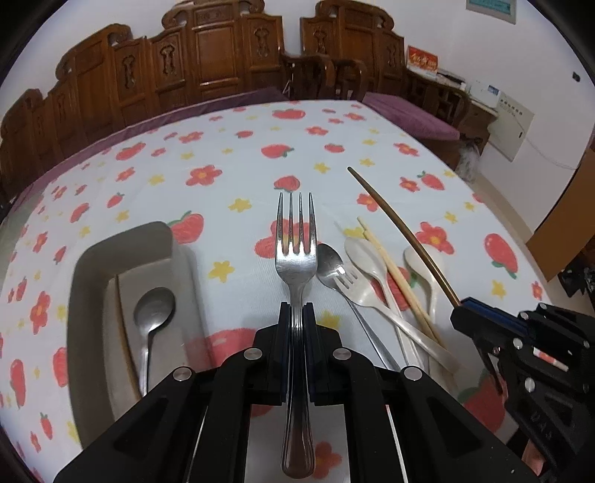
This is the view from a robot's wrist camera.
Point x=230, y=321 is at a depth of 186 mm.
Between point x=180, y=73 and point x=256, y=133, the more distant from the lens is point x=180, y=73.
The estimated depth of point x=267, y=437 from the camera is 129 mm.
